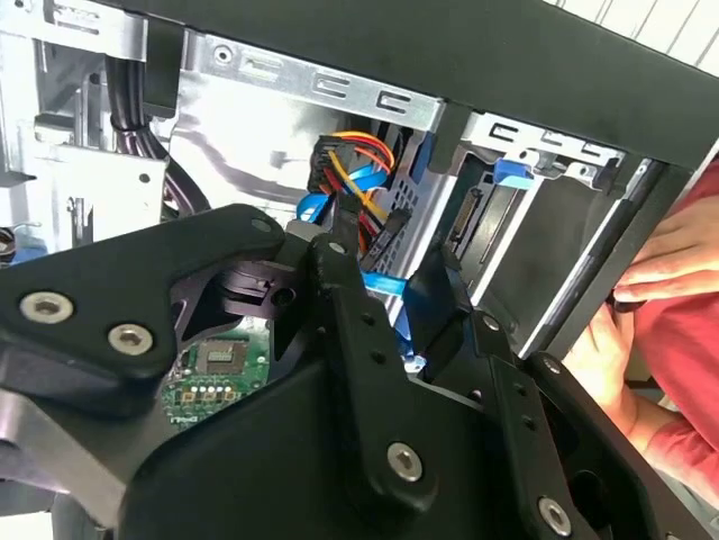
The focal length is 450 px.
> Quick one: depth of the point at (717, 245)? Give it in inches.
16.5 in.
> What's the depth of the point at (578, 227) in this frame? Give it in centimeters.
Depth: 23.5 cm.
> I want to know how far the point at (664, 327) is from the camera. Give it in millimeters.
Estimated at 681 mm.
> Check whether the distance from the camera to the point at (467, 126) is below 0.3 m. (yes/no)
yes
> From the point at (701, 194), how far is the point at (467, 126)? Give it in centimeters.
Around 45.7 cm.
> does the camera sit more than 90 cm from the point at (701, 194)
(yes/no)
no
